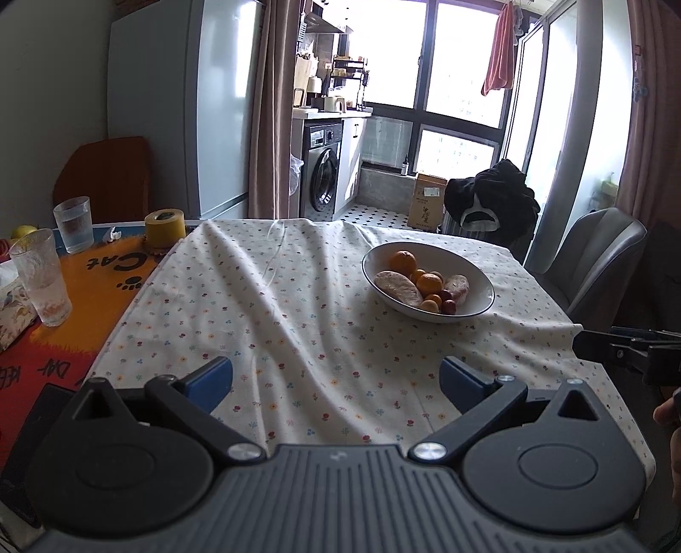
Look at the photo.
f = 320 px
Query: If I'm looking through this camera, how far away is the yellow tape roll located at x=165, y=228? Tell me briefly.
Result: It's roughly 20.2 inches from the lens.
Query: Is the camera more than 40 inches away from the white bowl located at x=477, y=279? (yes/no)
Result: no
Query: i need the depth for the flowered tablecloth located at x=298, y=306
Tell me briefly.
Result: I'd estimate 16.6 inches.
Query: Find which of the spot at pixel x=301, y=135 and the spot at pixel x=497, y=223 lies farther from the camera. Tell me briefly.
Result: It would be the spot at pixel x=301, y=135.
Query: Give the 3D distance separating the flowered tablecloth located at x=298, y=306 and the yellow tape roll located at x=165, y=228. Tell me briefly.
Result: Roughly 12.1 inches.
Query: Is it the spot at pixel x=413, y=357 or the spot at pixel x=106, y=104 that's closer to the camera? Tell me briefly.
Result: The nearer one is the spot at pixel x=413, y=357.
Query: depth of the spot at pixel x=353, y=143
Tell me briefly.
Result: That's 96.4 inches.
